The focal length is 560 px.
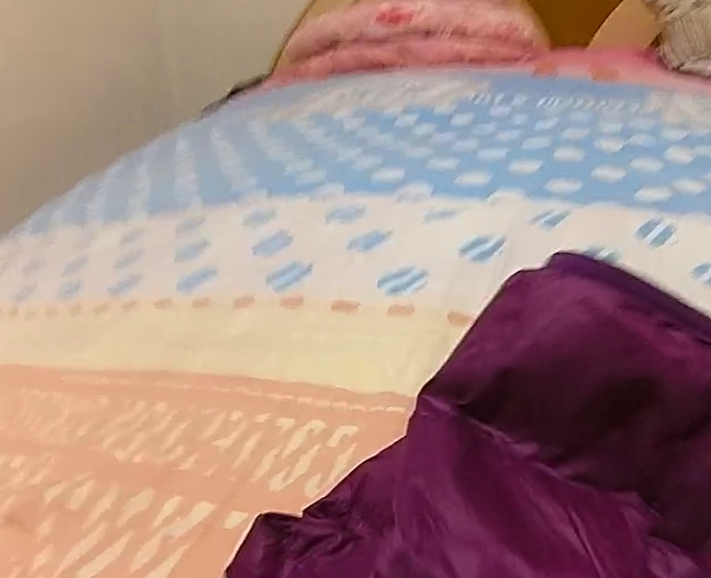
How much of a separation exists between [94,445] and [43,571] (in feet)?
0.228

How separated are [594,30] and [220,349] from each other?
156.5 cm

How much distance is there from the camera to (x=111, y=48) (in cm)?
174.5

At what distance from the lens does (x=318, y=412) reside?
22.2 centimetres

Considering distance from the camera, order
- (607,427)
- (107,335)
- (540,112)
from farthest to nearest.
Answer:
(540,112), (107,335), (607,427)

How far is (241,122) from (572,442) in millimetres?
849

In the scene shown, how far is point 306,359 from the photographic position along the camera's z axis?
10.08 inches

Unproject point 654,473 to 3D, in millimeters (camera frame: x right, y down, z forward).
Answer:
(80, 47, 127)

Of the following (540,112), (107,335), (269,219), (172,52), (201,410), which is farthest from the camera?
(172,52)

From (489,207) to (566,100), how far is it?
1.533 feet

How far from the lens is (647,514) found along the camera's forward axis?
123 mm

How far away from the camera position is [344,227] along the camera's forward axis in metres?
0.385

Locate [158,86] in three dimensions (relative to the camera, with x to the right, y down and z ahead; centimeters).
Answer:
(-80.2, -83.3, 201.3)

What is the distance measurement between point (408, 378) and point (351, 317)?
60 millimetres

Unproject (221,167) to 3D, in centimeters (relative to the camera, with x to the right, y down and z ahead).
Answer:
(-15.7, -14.5, 62.1)

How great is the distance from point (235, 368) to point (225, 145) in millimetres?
549

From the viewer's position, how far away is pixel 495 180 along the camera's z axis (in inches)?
16.98

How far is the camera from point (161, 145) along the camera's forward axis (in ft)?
2.879

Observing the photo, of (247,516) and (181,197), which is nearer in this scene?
(247,516)

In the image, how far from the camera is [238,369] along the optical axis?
260mm

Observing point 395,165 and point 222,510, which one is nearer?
point 222,510

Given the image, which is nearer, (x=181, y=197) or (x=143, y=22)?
(x=181, y=197)

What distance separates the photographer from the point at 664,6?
122.8 cm
